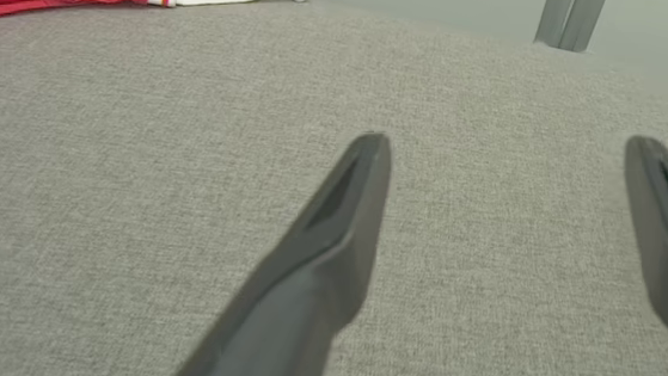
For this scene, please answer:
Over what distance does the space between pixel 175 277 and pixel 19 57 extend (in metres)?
0.17

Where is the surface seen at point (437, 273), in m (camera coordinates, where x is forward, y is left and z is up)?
(0.239, -0.042, -0.035)

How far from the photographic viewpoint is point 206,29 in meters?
0.38

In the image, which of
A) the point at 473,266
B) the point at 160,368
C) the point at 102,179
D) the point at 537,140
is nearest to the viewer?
the point at 160,368

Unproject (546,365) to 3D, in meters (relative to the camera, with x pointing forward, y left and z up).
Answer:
(0.210, -0.078, -0.066)

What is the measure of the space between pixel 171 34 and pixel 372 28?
5.19 inches

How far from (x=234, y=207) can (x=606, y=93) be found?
0.846 ft

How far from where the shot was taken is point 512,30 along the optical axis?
0.72 metres

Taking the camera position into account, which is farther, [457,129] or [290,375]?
[457,129]

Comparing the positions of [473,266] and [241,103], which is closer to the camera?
[473,266]

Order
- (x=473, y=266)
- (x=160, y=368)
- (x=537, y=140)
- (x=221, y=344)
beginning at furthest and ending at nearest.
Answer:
1. (x=537, y=140)
2. (x=473, y=266)
3. (x=160, y=368)
4. (x=221, y=344)

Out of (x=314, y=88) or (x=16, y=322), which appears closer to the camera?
(x=16, y=322)

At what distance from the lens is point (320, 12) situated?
430mm

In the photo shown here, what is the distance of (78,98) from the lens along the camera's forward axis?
0.31m

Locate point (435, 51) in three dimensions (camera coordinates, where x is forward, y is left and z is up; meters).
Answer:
(0.392, -0.069, 0.094)

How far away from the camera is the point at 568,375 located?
0.21 m

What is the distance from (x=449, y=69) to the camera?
0.37 metres

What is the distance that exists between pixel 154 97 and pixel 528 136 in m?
0.20

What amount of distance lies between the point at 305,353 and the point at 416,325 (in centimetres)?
15.4

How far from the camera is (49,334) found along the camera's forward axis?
0.22m

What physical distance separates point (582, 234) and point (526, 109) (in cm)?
10.7

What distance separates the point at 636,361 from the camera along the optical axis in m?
0.21

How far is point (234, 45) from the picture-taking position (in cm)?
36.5
